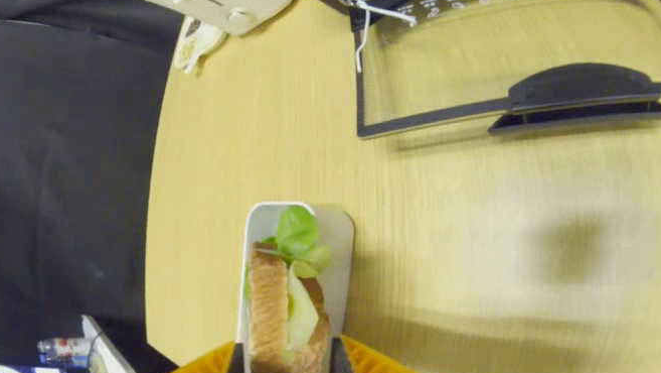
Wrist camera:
> Q: distance between point (514,343) and the narrow white rectangular tray seen at (341,252)?
Approximately 14.6 centimeters.
> Please determine how far apart point (550,204) and point (342,297) are.
About 17.0 centimeters.
> please estimate depth for the narrow white rectangular tray seen at (341,252)
23.5 centimeters.
> Let me know the depth of point (342,297).
Its depth is about 23.5 centimeters.
> Which one is more in the foreground, point (404,155) or point (308,160)?
Point (404,155) is in front.
